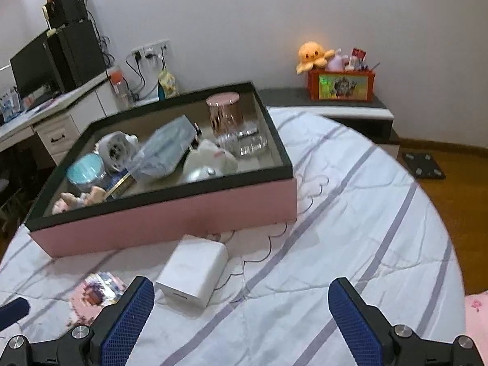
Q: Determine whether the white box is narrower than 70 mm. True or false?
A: true
